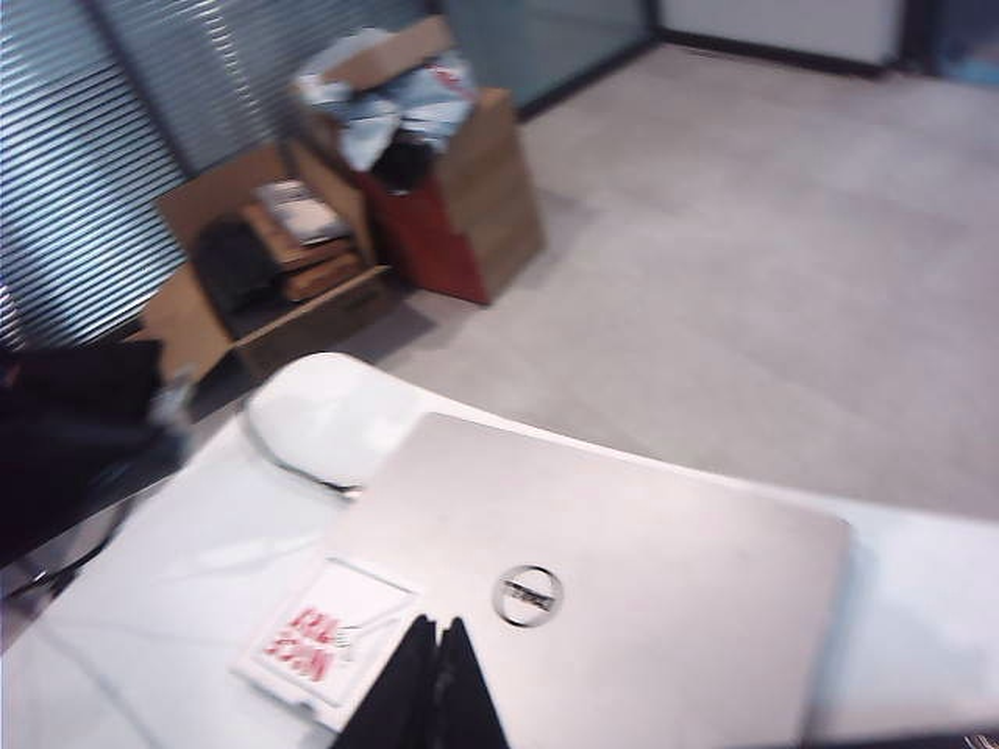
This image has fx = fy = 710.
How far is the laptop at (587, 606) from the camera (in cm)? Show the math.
Physical size ≈ 31.6 cm
Opposite edges: (329, 545), (815, 660)
Size in pixels = √((815 - 329)² + (660 - 545)²) = 499 px
Distance from the camera = focal length × physical size / size in pixels = 710 × 31.6 / 499 = 45.0 cm
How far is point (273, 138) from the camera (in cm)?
217.6
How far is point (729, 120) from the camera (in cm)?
227.8
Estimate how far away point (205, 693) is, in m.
0.468
